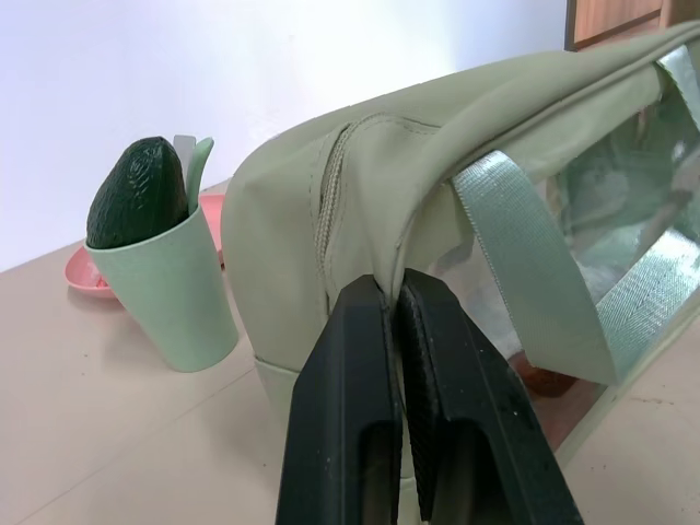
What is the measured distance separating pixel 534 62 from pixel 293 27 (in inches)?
25.56

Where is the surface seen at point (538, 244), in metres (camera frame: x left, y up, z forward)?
(-0.046, 0.005, 0.105)

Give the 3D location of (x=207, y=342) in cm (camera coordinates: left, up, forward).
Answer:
(10.0, -5.5, 30.4)

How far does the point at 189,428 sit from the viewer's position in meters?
0.261

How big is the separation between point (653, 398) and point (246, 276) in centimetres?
21.1

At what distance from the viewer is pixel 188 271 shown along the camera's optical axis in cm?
28.3

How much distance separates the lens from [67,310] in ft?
1.357

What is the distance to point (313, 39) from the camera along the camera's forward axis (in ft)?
2.304

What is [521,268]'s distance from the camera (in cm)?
10.6

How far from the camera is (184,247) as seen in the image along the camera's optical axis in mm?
276

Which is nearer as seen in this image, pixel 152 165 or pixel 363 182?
pixel 363 182

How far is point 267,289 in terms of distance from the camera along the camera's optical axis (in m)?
0.138

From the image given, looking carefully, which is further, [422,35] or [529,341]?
[422,35]

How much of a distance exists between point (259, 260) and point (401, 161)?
0.055 metres

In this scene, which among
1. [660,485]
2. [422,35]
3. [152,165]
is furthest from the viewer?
[422,35]

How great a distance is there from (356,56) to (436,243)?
74.3 cm

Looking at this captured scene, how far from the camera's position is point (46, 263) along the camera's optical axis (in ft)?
1.754

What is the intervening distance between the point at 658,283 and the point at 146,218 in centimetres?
25.8

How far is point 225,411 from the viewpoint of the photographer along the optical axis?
0.876ft

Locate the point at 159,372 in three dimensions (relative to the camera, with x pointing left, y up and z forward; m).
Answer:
(0.138, -0.078, 0.313)

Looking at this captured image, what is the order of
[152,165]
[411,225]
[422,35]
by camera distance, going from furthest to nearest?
[422,35] → [152,165] → [411,225]

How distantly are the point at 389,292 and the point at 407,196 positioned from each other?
0.071ft
